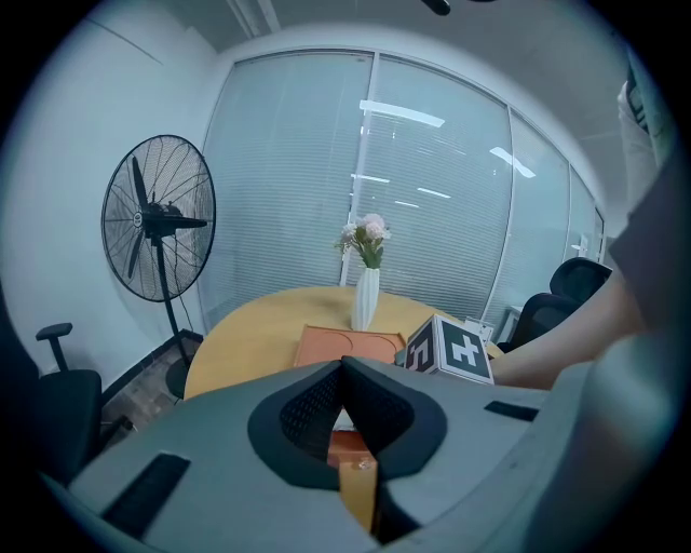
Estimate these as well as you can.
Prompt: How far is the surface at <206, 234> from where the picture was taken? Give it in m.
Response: 0.553 m

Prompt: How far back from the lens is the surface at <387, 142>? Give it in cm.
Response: 76.1 cm

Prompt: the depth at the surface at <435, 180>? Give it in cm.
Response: 80.7 cm

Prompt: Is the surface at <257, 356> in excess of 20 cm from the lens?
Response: yes

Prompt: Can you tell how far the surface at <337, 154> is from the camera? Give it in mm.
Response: 791 mm

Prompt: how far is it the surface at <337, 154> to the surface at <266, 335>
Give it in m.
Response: 0.941 m

